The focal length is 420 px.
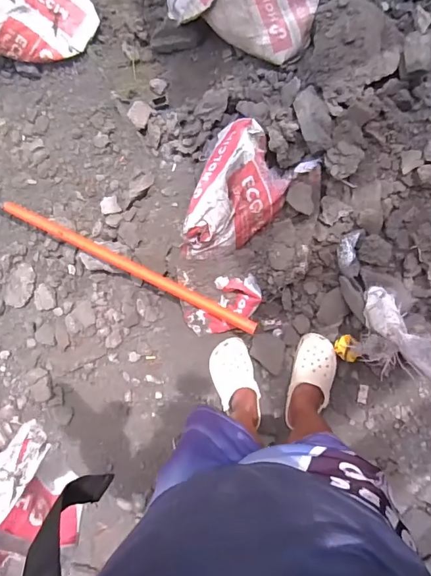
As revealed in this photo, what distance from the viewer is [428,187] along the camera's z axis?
1207 millimetres

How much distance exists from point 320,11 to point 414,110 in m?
0.38

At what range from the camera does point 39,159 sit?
4.964 feet

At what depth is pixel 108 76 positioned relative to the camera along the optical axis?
58.18 inches

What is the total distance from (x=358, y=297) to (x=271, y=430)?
503 mm

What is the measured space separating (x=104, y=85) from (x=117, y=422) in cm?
114.4

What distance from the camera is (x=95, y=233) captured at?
143.6cm

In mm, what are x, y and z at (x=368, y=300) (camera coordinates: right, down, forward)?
(415, 34, 1126)

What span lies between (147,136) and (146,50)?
12.12 inches

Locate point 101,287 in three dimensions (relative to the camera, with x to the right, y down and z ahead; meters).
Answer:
(-0.390, -0.001, 1.450)

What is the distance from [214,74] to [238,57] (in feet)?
0.29

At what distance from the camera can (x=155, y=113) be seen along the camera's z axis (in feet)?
4.66

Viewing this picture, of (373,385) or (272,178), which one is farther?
(373,385)

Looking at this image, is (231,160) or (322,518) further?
(231,160)

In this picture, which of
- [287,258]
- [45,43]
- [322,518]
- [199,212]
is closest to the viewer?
[322,518]

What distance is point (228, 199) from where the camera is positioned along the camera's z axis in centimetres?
107.0

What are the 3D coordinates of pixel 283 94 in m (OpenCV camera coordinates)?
(0.197, -0.556, 1.238)

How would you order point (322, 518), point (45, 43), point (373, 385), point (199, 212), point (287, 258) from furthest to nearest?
point (45, 43)
point (373, 385)
point (287, 258)
point (199, 212)
point (322, 518)

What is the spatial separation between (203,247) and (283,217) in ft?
0.75

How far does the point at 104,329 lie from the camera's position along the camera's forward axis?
4.739 ft

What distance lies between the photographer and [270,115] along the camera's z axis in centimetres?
115.4

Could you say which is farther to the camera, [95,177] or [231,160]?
[95,177]

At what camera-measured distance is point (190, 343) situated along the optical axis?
1330mm
